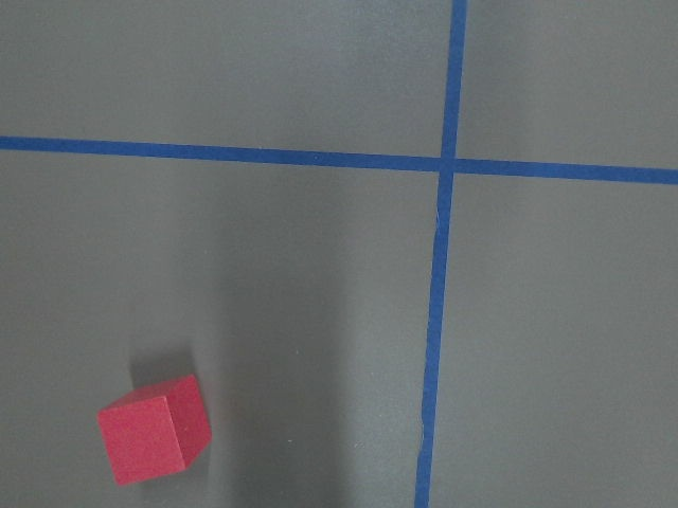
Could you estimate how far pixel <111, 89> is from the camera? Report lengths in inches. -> Approximately 14.2 inches.
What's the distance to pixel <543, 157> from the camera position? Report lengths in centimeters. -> Approximately 34.2 centimeters.
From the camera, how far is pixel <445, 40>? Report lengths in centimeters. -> Approximately 34.3 centimeters.
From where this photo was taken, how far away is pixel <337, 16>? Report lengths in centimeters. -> Approximately 34.8 centimeters.
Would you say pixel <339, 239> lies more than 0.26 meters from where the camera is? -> Yes.
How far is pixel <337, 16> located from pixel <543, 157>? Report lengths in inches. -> Approximately 7.0 inches.
